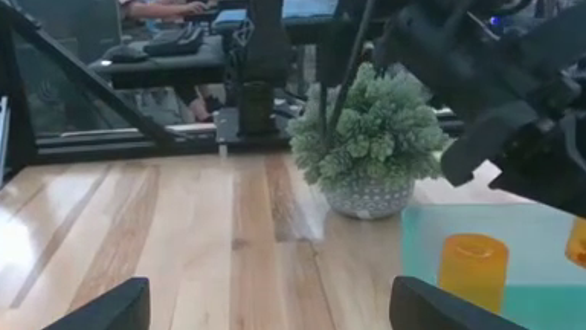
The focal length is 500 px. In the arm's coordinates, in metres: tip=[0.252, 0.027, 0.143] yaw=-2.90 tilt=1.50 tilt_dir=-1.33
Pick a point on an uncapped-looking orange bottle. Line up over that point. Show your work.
Uncapped-looking orange bottle: at (475, 272)
Where the gripper would land: below the picture
Offset right in the picture: about 0.143 m
Offset up in the picture: about 0.174 m
Picture right, in the arm's axes = (cos(yaw), sin(yaw)) = (cos(-2.90), sin(-2.90)) = (-0.971, -0.239)
Picture up, in the arm's axes = (-sin(yaw), cos(yaw)) = (0.239, -0.971)
Move = offset right * picture right + offset up * picture up = 0.143 * (-0.971, -0.239) + 0.174 * (0.239, -0.971) = (-0.097, -0.203) m
New position = tip + move = (0.252, 0.027) + (-0.097, -0.203) = (0.155, -0.176) m
Distance to move = sqrt((-0.097)^2 + (-0.203)^2) = 0.225 m
Lined up already (within 0.02 m)? 0.225 >= 0.02, so no
